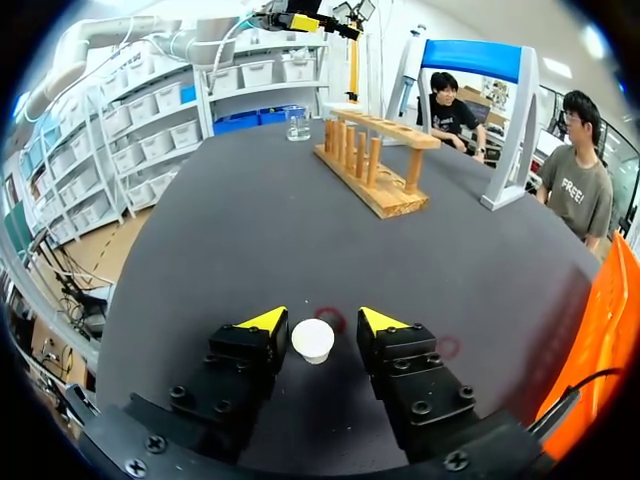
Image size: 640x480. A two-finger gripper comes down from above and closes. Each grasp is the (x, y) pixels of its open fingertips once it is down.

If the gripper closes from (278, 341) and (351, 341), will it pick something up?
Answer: Yes

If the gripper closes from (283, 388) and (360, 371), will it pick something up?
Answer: No

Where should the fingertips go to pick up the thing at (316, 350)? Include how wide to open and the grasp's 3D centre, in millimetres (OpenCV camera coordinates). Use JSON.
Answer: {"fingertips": [[278, 354], [350, 341]], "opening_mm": 43, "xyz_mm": [-5, 67, 110]}

